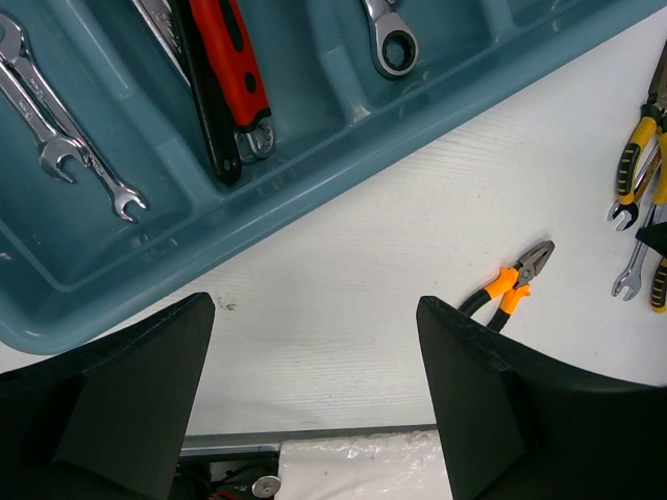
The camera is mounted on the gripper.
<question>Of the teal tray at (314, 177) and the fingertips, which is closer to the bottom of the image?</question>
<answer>The fingertips are nearer the bottom of the image than the teal tray at (314, 177).</answer>
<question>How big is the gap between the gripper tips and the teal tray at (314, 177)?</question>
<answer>The distance separating the teal tray at (314, 177) from the fingertips is 11.6 centimeters.</answer>
